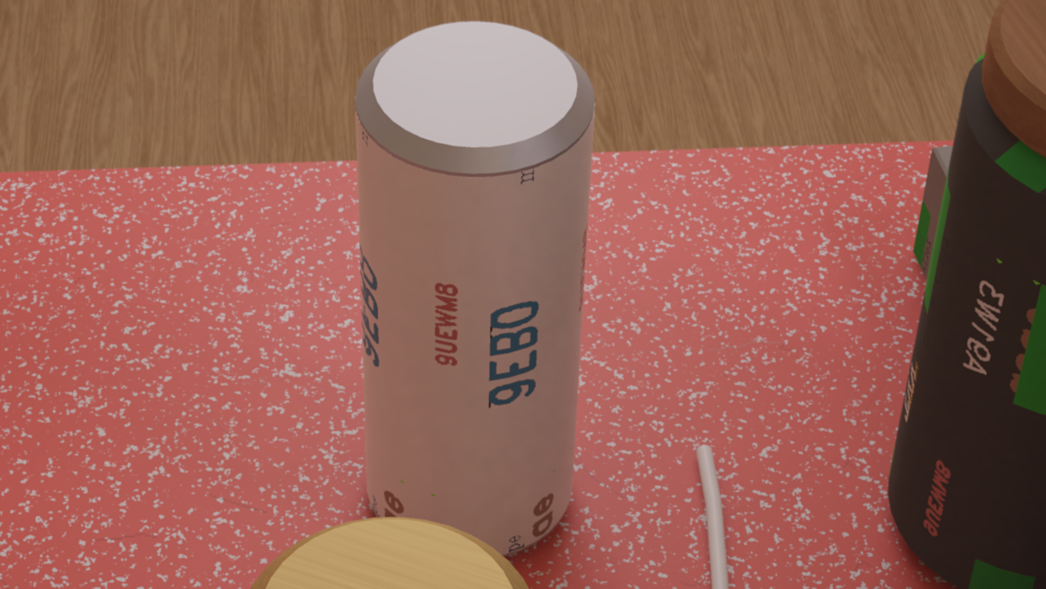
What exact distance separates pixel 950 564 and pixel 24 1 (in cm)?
190.2

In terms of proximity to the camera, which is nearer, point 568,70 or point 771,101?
point 568,70

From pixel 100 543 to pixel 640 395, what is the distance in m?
0.15

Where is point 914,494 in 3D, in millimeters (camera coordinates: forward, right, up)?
(577, 97, -49)

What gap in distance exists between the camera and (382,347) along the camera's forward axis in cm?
54.6

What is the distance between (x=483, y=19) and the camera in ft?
7.68

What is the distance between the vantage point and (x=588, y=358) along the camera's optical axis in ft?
2.11

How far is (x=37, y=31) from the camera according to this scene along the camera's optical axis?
7.563ft

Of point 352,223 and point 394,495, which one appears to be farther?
point 352,223

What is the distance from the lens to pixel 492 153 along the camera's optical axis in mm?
498

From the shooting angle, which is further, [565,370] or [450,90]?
[565,370]

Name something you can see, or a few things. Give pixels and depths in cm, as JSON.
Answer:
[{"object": "can", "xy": [473, 277], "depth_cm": 51.7}]

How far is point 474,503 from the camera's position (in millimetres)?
568

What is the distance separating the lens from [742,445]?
0.62 meters

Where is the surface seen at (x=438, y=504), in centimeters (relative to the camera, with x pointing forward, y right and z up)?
(57.0, -2.1, -5.1)

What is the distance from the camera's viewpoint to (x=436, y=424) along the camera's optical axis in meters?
0.55

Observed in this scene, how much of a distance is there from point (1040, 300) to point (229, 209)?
0.27m

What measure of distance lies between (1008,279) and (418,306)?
131 mm
